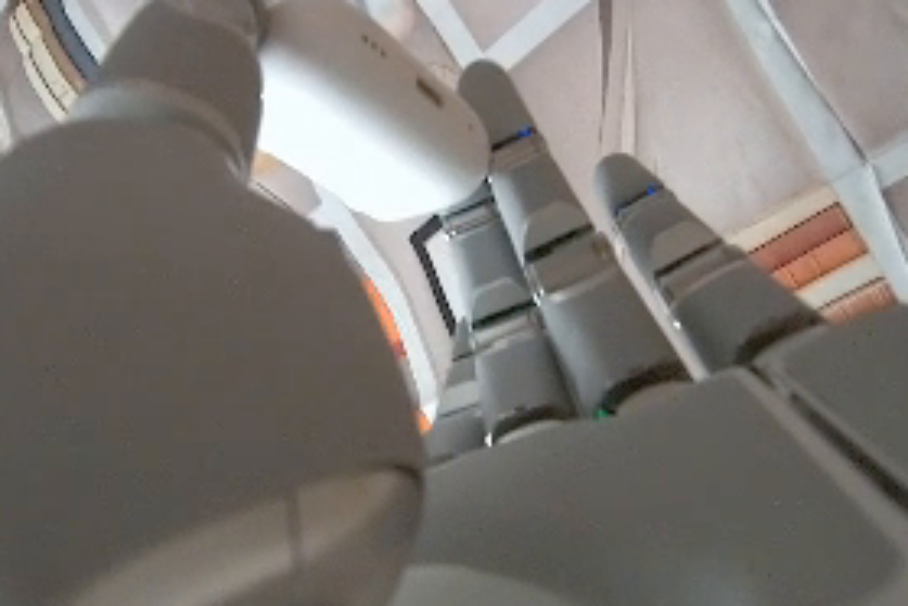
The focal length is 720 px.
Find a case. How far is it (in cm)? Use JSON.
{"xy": [362, 99], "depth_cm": 13.2}
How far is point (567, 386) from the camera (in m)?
0.121
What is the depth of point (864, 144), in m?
0.365
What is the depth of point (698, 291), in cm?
12.5
